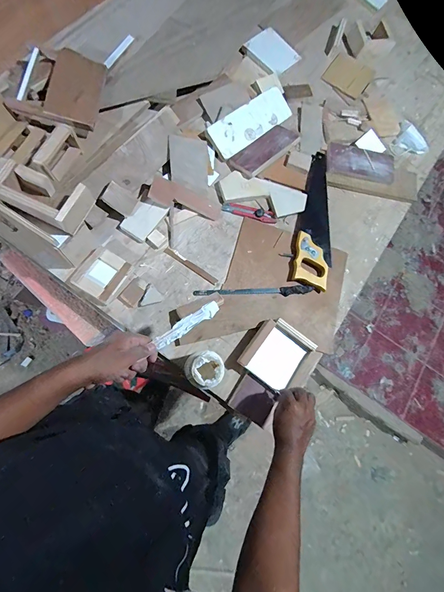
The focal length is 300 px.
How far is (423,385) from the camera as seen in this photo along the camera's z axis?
136.8 cm

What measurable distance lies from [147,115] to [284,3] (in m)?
0.674

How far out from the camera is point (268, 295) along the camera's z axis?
2.490 ft

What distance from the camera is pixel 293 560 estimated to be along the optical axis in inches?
16.09

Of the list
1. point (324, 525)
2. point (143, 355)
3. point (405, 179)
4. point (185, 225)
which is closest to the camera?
point (143, 355)

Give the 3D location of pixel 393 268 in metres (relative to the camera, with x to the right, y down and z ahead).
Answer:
(0.874, -0.142, 1.514)

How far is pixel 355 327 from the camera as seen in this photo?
4.676 feet

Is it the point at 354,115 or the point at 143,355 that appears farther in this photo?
the point at 354,115

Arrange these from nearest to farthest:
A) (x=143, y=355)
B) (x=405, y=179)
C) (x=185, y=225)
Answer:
(x=143, y=355) → (x=185, y=225) → (x=405, y=179)

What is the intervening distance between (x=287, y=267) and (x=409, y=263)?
108.3 cm

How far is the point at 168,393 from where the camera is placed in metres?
1.302

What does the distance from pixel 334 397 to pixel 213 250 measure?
1040 millimetres

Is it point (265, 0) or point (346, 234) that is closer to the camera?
point (346, 234)

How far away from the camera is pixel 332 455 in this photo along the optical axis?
4.481 ft

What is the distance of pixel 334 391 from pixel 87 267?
1.250 metres

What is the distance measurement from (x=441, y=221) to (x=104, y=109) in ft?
5.691

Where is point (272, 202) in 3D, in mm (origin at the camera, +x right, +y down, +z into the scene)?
(141, -258, 823)

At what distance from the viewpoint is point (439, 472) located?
4.507 ft

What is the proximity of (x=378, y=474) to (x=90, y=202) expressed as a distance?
1.609 meters

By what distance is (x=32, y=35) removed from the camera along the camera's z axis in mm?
1143

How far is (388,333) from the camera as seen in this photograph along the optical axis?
142.3 centimetres

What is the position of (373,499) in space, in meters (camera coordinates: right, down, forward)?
(0.685, 0.926, 1.345)

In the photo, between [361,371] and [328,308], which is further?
[361,371]
